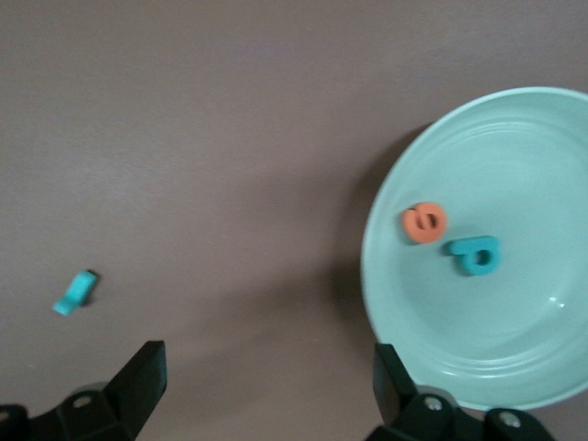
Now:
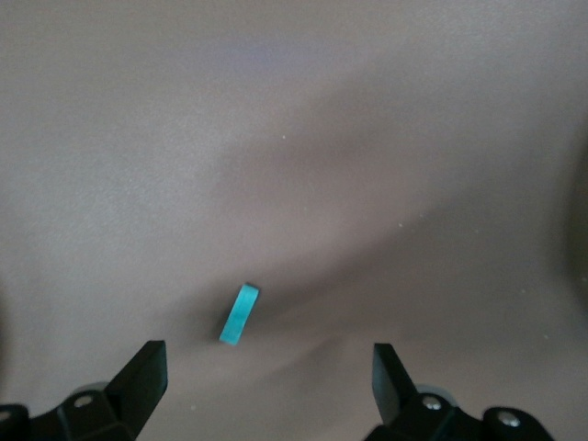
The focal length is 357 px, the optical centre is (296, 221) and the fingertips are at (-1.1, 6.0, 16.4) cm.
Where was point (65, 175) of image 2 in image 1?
out of view
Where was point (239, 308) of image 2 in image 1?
[75, 287]
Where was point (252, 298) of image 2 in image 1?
[88, 281]
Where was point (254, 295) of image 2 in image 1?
[90, 279]
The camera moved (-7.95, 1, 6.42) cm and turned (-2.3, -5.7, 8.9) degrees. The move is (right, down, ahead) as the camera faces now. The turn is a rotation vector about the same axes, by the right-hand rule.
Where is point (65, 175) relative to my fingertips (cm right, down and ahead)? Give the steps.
Match in image 1: out of view, so can't triangulate
Depth ≈ 16.4 cm
Right of the camera = (x − centre x) × depth / focal length = (65 − 296) × 16.4 / 357 = -10.6 cm
Down from the camera = (y − centre y) × depth / focal length = (175 − 221) × 16.4 / 357 = -2.1 cm
From the fingertips = (right, down, depth) − fingertips = (-10.6, -2.1, 16.4) − (-1.1, 6.0, 16.4) = (-9.5, -8.1, 0.0) cm
Between the fingers? no
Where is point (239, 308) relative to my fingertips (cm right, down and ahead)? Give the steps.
Match in image 1: (75, 287)
Lens distortion: small
Without the rotation = (75, 287) rotated by (2.3, 5.7, -8.9) degrees = (134, 298)
Shift in x = 134 − 239 = -105 px
Pixels from centre = 134 − 296 = -162 px
Depth = (focal length × move right − pixels from centre × move ahead) / shift = (357 × (-7.95) − (-162) × 6.42) / (-105) = (-2838.15 − (-1040.04)) / (-105) = -1798.11 / (-105) = 17.1 cm
Right of the camera = (x − centre x) × depth / focal length = (239 − 296) × 17.1 / 357 = -2.7 cm
Down from the camera = (y − centre y) × depth / focal length = (308 − 221) × 17.1 / 357 = 4.2 cm
From the fingertips = (right, down, depth) − fingertips = (-2.7, 4.2, 17.1) − (-1.1, 6.0, 16.4) = (-1.6, -1.8, 0.7) cm
Between the fingers? maybe
